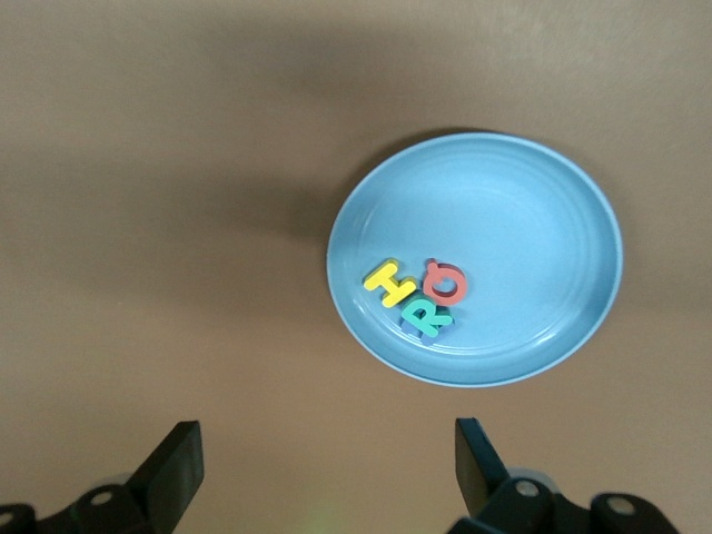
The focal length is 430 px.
Depth reading at the spot at (247, 450)?
Answer:
18.2 in
Is the spot at (171, 498) further back in the scene than the spot at (691, 30)? (yes/no)
Answer:
no
From where this photo was taken, how far away is the spot at (231, 75)?
Answer:
11.2 in
